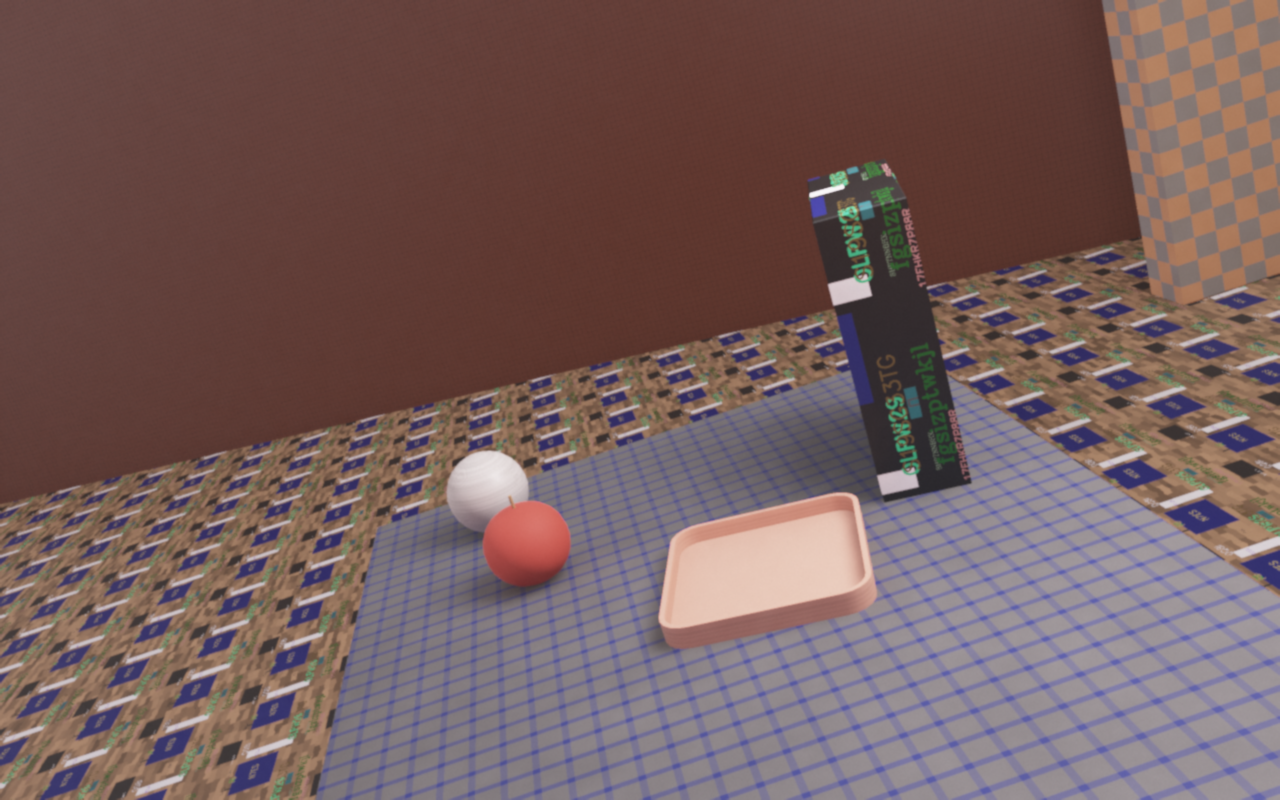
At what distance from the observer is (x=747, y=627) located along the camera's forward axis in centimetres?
69.1

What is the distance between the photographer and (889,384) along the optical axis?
0.77m

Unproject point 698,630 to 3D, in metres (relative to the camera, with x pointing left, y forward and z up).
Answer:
(-0.035, 0.694, -0.137)

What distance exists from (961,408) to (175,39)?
3.43 metres

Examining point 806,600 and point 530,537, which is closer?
point 806,600

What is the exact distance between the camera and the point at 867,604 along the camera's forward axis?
683 millimetres

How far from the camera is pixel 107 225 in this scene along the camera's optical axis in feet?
12.94

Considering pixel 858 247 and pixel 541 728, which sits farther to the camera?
pixel 858 247

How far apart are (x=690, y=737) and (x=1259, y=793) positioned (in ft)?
0.88

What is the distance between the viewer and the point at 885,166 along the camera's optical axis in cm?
84.6

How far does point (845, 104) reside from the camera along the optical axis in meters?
3.36

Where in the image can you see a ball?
[485,488]

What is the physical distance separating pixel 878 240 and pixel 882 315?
50mm

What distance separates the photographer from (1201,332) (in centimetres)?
257.3

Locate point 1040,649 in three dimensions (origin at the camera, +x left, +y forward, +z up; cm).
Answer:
(-20.5, 59.6, -12.7)

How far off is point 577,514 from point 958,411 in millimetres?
313

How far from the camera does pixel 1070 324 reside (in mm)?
2859

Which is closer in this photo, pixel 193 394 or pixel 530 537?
pixel 530 537
